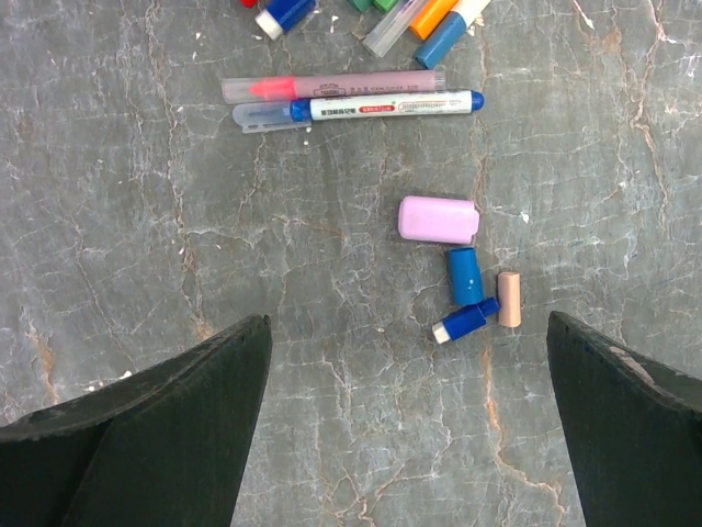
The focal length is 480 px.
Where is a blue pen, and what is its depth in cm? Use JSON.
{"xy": [380, 107], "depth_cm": 25.1}
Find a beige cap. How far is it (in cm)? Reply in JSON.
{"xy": [509, 300], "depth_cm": 27.0}
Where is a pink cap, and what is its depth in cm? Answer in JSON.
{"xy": [439, 220], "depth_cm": 25.4}
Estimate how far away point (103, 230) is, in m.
0.27
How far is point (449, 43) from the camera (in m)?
0.25
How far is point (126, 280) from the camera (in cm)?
27.7
